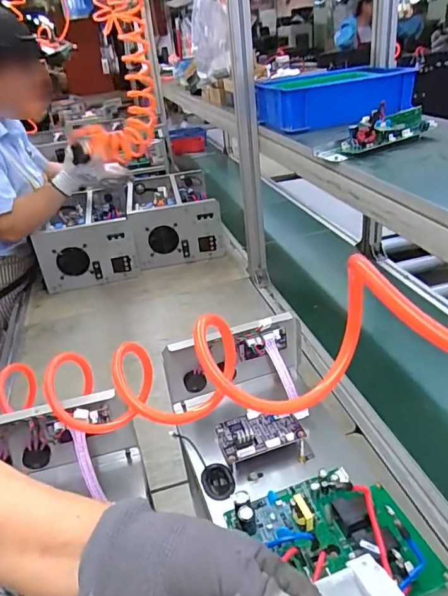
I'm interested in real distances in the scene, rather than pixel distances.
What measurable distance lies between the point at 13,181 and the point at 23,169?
0.420 ft

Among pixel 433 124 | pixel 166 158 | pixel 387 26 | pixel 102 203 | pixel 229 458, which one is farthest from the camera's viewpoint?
pixel 166 158

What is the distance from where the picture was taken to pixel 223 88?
4.457 feet

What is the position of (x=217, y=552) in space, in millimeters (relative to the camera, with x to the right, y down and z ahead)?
(-4, 139, 250)

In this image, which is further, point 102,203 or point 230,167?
point 230,167

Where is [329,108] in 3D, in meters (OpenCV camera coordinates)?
(0.216, -0.391, 0.947)

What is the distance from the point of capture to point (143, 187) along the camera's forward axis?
157.4 centimetres

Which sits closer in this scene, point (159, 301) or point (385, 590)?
point (385, 590)

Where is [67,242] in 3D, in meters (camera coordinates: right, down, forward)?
(-0.427, -0.151, 1.260)

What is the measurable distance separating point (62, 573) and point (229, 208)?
1424 millimetres

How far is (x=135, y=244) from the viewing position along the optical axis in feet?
4.325

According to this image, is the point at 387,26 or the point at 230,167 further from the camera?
the point at 230,167

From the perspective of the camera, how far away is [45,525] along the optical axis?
267 mm

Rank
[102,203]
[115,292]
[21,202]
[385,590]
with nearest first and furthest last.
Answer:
[385,590], [21,202], [115,292], [102,203]

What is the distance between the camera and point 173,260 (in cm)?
137.6

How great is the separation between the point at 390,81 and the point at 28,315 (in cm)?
102.1

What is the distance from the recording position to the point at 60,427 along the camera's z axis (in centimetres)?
47.9

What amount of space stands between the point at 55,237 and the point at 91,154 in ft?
0.977

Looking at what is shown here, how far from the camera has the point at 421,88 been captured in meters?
1.400

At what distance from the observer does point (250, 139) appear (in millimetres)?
1093

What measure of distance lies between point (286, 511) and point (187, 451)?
0.555ft

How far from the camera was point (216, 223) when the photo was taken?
133.5 centimetres

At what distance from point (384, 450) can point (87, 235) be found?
3.009ft
